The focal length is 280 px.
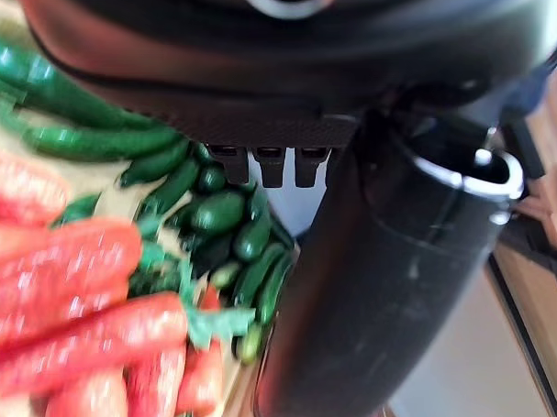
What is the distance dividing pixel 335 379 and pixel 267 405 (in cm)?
2.9

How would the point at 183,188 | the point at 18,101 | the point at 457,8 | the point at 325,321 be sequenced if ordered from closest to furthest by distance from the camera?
the point at 457,8, the point at 325,321, the point at 18,101, the point at 183,188

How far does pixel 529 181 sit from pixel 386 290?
1.274ft

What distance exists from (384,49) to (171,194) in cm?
36.0

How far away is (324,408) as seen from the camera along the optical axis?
0.071m

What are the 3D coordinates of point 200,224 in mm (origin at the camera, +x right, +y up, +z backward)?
(-103, -23, -379)

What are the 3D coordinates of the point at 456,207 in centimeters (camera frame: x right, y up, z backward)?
(3.0, 0.0, -4.5)

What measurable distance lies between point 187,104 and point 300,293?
4.8 cm

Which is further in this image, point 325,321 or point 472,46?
point 325,321

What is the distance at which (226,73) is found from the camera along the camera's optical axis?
0.157 ft

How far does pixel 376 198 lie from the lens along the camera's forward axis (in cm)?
5.0

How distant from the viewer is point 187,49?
45mm

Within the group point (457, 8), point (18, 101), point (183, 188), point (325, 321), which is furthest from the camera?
point (183, 188)

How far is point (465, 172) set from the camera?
4.8 cm

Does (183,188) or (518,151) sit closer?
(518,151)

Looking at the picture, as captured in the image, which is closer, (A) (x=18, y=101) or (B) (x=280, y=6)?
(B) (x=280, y=6)

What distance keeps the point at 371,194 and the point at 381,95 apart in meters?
0.017

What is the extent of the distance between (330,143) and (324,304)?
1.72 inches

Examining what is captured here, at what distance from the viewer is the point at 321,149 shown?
11.8 cm

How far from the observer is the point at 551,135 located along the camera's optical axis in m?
0.289

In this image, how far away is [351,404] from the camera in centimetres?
6.8

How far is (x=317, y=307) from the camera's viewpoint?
6.1 centimetres

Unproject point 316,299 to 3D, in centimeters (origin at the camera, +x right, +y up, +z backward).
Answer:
(0.9, -2.1, -6.2)
